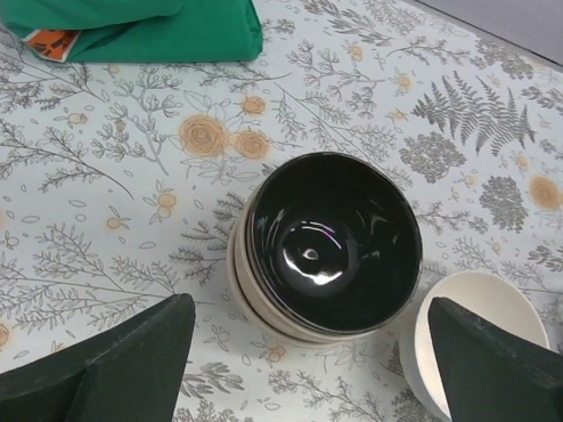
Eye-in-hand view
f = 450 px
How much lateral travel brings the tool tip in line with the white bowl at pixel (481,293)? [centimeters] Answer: right: 13.2 cm
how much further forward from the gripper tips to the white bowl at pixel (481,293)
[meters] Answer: 0.119 m
